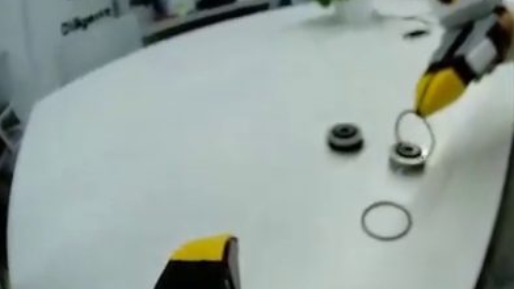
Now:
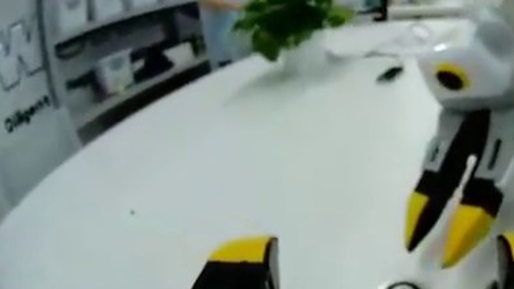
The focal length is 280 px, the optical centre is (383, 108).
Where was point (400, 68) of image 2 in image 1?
[426, 32]
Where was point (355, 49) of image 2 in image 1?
[398, 12]
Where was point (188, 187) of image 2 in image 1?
[237, 73]
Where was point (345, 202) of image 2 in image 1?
[340, 93]
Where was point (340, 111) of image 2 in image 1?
[364, 49]
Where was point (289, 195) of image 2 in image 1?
[306, 84]
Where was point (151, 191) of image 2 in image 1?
[207, 73]
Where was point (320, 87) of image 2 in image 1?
[357, 33]
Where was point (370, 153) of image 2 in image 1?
[372, 74]
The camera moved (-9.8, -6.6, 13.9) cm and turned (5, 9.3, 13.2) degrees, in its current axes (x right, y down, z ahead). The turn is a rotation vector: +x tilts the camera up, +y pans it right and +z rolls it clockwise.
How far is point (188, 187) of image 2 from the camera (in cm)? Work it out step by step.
Match in image 1: (237, 73)
Lens distortion: too large to triangulate
Estimated depth ≈ 33.1 cm
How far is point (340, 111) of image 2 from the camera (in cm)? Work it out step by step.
Match in image 1: (364, 49)
Lens distortion: small
With the camera's turn undone = (364, 49) rotated by (-5, -9.3, -13.2) degrees = (308, 84)
Disparity in x = 308 - 340 = -32 px
Pixels from centre = 308 - 383 = -75 px
Depth = (focal length × move right - pixels from centre × move ahead) / disparity = (280 × (-9.8) - (-75) × 13.9) / (-32) = (-2744 - (-1042.5)) / (-32) = -1701.5 / (-32) = 53.2 cm
